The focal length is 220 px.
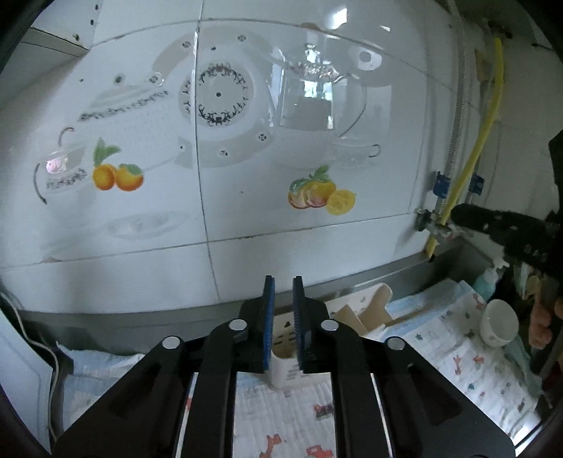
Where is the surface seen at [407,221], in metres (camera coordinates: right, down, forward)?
(0.231, -0.011, 0.354)

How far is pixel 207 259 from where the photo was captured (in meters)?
0.258

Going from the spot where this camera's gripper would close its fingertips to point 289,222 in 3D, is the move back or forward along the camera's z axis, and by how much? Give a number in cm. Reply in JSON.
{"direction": "forward", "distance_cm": 13.9}

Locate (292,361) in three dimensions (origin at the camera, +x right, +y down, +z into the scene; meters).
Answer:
(0.010, 0.145, 0.203)

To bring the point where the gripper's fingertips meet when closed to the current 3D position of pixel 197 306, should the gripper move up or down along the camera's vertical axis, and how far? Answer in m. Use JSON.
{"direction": "down", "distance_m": 0.081}

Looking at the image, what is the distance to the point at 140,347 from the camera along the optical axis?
26.7cm

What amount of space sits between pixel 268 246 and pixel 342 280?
0.523 feet

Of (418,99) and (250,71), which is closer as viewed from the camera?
(250,71)

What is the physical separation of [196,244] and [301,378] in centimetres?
23.2

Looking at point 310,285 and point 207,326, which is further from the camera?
point 310,285

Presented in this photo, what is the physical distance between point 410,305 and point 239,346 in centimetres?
49.5

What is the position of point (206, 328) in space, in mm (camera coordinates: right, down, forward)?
(-117, 154, 292)

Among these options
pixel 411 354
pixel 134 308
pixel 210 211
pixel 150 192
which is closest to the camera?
pixel 411 354

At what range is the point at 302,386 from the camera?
0.901ft

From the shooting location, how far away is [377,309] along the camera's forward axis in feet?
0.996

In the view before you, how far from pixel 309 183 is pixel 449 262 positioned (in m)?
0.521

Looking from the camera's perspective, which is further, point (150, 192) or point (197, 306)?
point (197, 306)

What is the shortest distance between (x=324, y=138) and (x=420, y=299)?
17.94 inches

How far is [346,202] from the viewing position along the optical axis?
11.21 inches

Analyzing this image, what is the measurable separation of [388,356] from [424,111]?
353 mm

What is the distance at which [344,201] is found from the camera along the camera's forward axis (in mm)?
283

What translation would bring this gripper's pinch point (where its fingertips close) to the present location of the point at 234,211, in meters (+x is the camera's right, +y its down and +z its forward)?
(-0.054, -0.053, 0.109)

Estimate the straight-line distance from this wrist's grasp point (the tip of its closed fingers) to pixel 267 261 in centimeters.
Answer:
16.1

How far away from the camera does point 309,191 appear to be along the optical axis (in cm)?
25.9

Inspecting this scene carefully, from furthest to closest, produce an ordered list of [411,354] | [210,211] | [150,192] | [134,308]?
[134,308] > [210,211] > [150,192] > [411,354]

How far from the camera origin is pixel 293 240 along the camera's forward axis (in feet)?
0.937

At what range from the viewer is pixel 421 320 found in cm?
38.1
